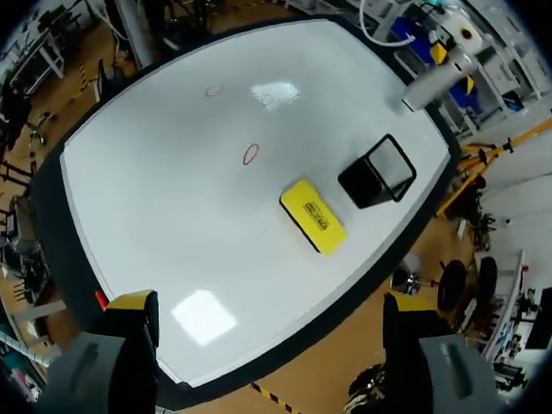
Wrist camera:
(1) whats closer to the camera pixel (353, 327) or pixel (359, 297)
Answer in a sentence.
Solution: Of pixel (353, 327) and pixel (359, 297), nearest the camera position is pixel (359, 297).
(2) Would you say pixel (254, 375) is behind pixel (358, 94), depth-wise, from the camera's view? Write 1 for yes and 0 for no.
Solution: 0
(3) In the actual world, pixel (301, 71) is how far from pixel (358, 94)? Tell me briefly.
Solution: Straight-line distance, pixel (301, 71) to pixel (358, 94): 139 mm.
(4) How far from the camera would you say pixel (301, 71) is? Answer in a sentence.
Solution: Pixel (301, 71) sits 363 mm from the camera.
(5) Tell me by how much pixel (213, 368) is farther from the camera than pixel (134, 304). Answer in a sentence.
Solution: In this image, pixel (213, 368) is behind pixel (134, 304) by roughly 179 mm.
